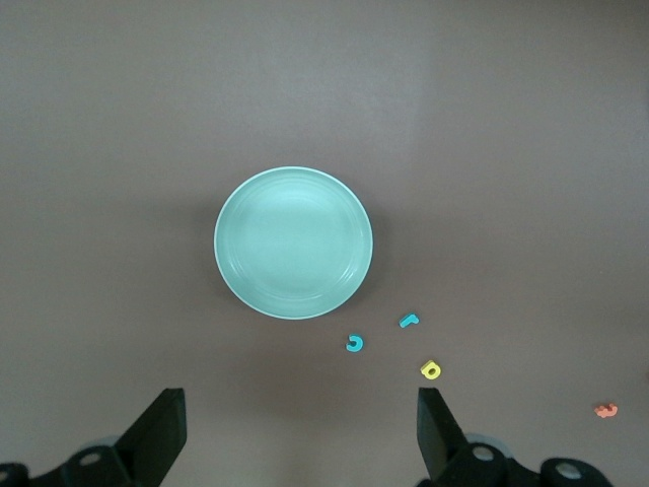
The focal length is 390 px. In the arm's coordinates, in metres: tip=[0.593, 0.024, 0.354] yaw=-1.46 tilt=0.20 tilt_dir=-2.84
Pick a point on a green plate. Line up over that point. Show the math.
Green plate: at (294, 230)
Spot straight below the gripper: (308, 219)
Offset right in the image ≈ -0.018 m
Offset up in the image ≈ -0.015 m
Image right, in the arm's axes = (cos(yaw), sin(yaw)) = (cos(-1.46), sin(-1.46)) = (0.111, -0.994)
Image up, in the arm's axes = (-sin(yaw), cos(yaw)) = (0.994, 0.111)
Move = offset right × image right + offset up × image up = -0.018 × (0.111, -0.994) + (-0.015) × (0.994, 0.111) = (-0.017, 0.016) m
New position = tip + move = (0.593, 0.024) + (-0.017, 0.016) = (0.576, 0.040) m
Distance to move = √((-0.017)² + 0.016²) = 0.023 m
Lined up already (within 0.02 m)? 0.023 ≥ 0.02, so no
